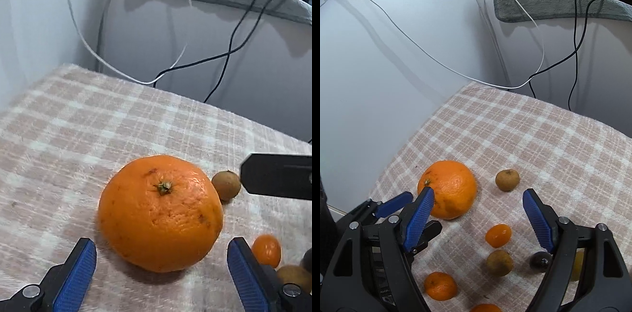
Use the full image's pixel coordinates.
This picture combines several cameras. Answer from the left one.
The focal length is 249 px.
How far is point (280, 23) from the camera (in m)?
0.335
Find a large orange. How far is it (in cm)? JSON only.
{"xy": [161, 213], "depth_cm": 11.8}
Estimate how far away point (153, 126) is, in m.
0.246
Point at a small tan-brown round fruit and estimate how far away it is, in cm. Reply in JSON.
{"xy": [225, 185], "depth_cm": 19.0}
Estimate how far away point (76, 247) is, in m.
0.104
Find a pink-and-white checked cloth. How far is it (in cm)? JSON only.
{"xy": [15, 168], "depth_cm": 16.9}
